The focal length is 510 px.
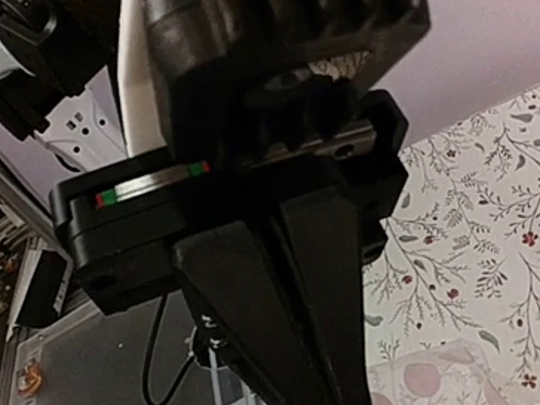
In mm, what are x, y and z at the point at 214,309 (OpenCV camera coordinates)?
(-13, 24, 114)

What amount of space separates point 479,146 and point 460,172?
0.176 ft

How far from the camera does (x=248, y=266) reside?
0.116 m

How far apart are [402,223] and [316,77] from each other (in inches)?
20.84

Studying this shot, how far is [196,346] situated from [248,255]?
0.527 m

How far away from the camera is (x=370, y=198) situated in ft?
0.522

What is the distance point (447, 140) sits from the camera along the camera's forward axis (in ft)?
2.143

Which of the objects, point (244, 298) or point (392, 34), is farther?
point (244, 298)

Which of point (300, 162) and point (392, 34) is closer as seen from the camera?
point (392, 34)

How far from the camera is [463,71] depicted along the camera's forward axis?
68.6 centimetres

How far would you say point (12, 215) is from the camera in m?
1.167

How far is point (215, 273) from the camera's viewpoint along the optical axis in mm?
115

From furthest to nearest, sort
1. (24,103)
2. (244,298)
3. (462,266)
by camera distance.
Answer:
1. (462,266)
2. (24,103)
3. (244,298)

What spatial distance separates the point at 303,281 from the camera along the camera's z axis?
0.117 m

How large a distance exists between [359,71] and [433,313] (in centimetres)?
44.8

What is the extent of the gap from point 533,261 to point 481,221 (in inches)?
3.31

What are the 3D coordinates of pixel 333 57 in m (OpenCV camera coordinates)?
(0.009, -0.023, 0.077)

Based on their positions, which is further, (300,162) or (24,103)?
(24,103)

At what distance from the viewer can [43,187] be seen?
26.82 inches

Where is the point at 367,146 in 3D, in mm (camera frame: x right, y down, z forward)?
(28, -16, 144)

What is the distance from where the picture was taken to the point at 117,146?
1.492ft

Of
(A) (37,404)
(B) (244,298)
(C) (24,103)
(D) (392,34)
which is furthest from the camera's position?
(A) (37,404)

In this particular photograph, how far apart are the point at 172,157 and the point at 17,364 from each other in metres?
0.839
